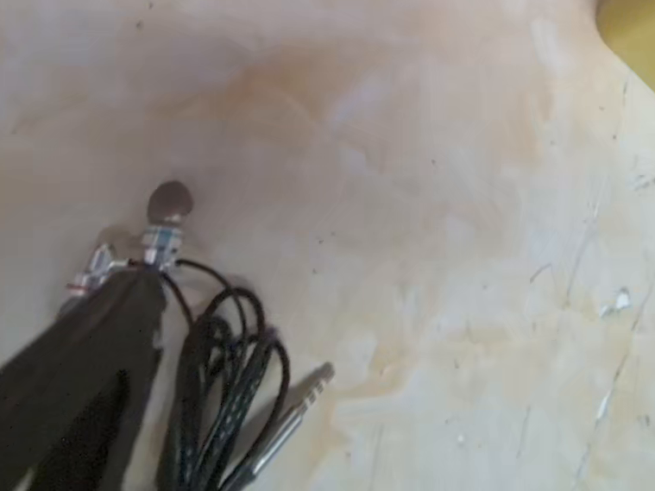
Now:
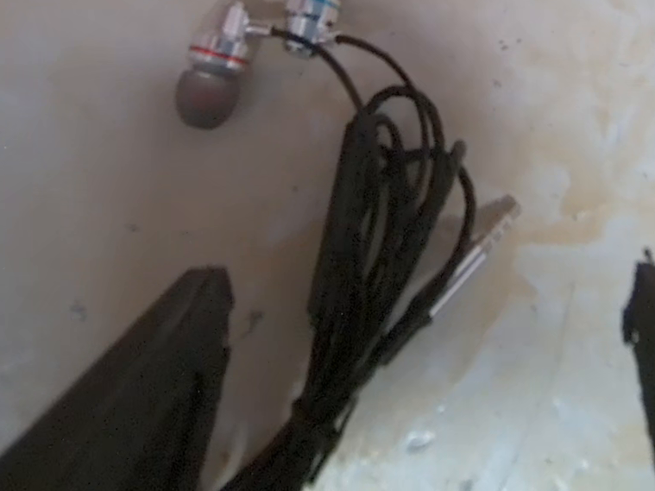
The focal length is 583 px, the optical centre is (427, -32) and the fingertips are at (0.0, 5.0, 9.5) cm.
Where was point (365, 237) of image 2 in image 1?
[201, 413]
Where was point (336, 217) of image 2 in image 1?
[176, 405]
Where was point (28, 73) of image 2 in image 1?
out of view
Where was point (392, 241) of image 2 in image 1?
[227, 407]
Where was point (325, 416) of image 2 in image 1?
out of view
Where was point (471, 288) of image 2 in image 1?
[291, 447]
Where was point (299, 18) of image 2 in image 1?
[151, 250]
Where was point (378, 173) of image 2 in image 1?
[211, 361]
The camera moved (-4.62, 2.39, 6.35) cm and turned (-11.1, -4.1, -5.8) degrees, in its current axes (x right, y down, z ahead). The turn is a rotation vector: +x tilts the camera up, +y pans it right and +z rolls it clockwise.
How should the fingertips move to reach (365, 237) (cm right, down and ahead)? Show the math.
In image 1: (201, 413)
Lens distortion: small
Corrected for the turn = (201, 413) rotated by (11.1, 4.1, 5.8) degrees = (237, 229)
Parallax in x = 237 - 365 = -128 px
Pixels from centre = 237 - 427 = -190 px
Depth = (focal length * move right - pixels from centre * move ahead) / parallax = (583 * (-4.62) - (-190) * 6.35) / (-128) = (-2693.46 - (-1206.5)) / (-128) = -1486.96 / (-128) = 11.6 cm
Right of the camera: about -1.2 cm
Down from the camera: about 5.0 cm
From the fingertips = (right, down, depth) - fingertips = (-1.2, 5.0, 11.6) - (0.0, 5.0, 9.5) = (-1.2, 0.0, 2.1) cm
If I closed now, would that point be between the fingertips? no
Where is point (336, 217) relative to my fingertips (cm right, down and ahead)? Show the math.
In image 1: (176, 405)
Lens distortion: small
Corrected for the turn = (176, 405) rotated by (11.1, 4.1, 5.8) degrees = (216, 220)
Parallax in x = 216 - 336 = -120 px
Pixels from centre = 216 - 427 = -211 px
Depth = (focal length * move right - pixels from centre * move ahead) / parallax = (583 * (-4.62) - (-211) * 6.35) / (-120) = (-2693.46 - (-1339.85)) / (-120) = -1353.61 / (-120) = 11.3 cm
Right of the camera: about -1.8 cm
Down from the camera: about 4.5 cm
From the fingertips = (right, down, depth) - fingertips = (-1.8, 4.5, 11.3) - (0.0, 5.0, 9.5) = (-1.8, -0.5, 1.8) cm
If I closed now, would that point be between the fingertips? no
